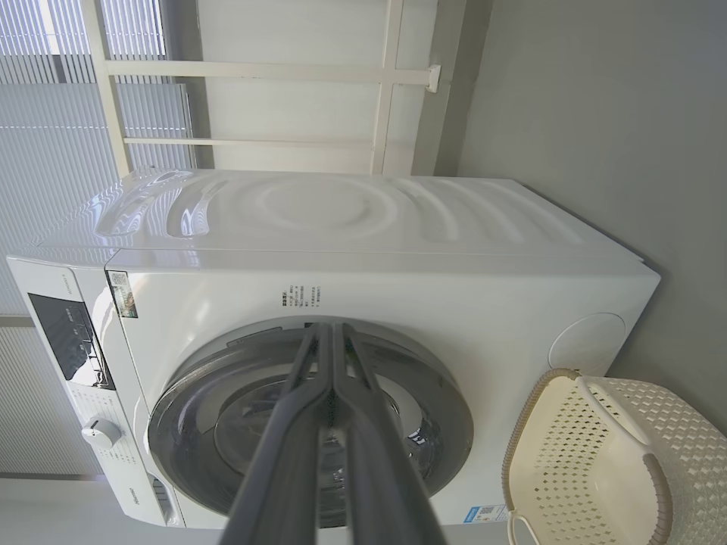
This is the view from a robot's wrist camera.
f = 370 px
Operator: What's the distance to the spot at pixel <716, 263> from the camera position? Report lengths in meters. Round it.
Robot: 0.46
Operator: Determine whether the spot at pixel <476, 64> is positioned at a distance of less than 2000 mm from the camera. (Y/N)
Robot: Y
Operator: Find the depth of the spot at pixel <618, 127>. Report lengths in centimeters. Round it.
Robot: 61
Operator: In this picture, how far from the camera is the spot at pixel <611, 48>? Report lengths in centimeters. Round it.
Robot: 61
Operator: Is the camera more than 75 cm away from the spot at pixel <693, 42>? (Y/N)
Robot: N
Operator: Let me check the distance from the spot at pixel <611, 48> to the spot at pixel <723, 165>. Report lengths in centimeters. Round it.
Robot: 28
